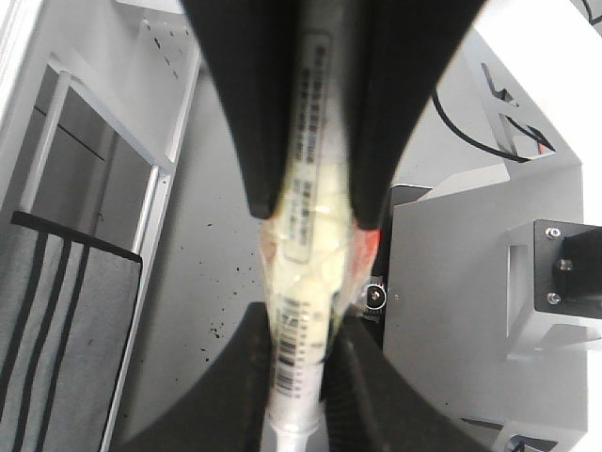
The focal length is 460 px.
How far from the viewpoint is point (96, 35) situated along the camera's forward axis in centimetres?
47.1

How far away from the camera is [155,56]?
628 millimetres

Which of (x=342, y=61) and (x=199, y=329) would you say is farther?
(x=199, y=329)

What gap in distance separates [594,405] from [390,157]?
0.415 metres

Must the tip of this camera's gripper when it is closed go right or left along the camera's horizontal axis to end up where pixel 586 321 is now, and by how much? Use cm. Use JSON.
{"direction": "right", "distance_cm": 20.1}

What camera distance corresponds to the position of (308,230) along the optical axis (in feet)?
0.283

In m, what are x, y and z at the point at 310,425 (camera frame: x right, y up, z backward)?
(0.002, -0.049, -0.106)

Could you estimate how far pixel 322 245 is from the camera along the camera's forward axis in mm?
87

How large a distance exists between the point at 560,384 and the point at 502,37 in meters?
0.316

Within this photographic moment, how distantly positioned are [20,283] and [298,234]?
40.2cm

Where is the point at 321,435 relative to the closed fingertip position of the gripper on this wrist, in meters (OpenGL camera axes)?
(0.007, -0.044, -0.043)

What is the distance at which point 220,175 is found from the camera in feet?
3.830

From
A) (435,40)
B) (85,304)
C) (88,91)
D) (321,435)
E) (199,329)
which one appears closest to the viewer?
(435,40)

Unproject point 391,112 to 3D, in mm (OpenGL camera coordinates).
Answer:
(14, 15, -73)

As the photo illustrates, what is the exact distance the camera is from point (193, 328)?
3.524 ft

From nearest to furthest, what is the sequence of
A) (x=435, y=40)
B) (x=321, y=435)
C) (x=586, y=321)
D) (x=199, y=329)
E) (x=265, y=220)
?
1. (x=435, y=40)
2. (x=265, y=220)
3. (x=321, y=435)
4. (x=586, y=321)
5. (x=199, y=329)

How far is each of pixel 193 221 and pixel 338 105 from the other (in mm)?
1098

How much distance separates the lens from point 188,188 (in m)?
1.159

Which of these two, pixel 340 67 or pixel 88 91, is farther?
pixel 88 91

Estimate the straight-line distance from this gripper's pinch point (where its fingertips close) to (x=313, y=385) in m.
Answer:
0.017

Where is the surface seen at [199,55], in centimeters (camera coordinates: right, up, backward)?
(-17.3, 25.9, -79.5)

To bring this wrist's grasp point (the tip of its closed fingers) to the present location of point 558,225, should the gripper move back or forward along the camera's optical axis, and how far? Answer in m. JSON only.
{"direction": "forward", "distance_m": 0.228}

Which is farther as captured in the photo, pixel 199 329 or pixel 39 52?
pixel 199 329

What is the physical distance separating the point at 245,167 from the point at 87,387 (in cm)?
57.8

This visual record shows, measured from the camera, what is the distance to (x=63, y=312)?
0.471 metres

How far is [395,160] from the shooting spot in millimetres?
80

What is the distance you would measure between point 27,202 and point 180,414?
40.1 centimetres
